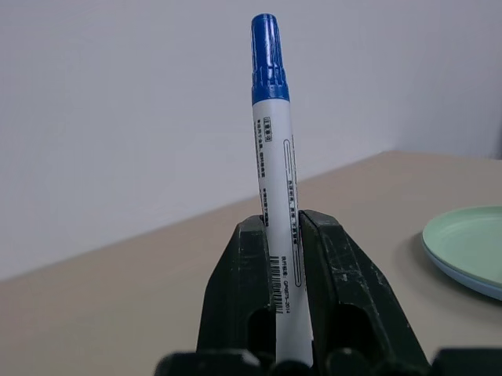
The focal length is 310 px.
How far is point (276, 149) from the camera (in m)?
0.099
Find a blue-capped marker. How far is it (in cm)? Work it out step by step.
Pixel: (271, 92)
Edges: (259, 192), (296, 188)
Apparent span = sqrt((296 - 259)**2 + (192 - 188)**2) = 37 px
Real span ~ 1.2 cm
Depth = focal length * real span / apparent span = 310 * 1.2 / 37 = 10.1 cm
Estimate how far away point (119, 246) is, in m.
0.515
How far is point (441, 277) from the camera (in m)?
0.328
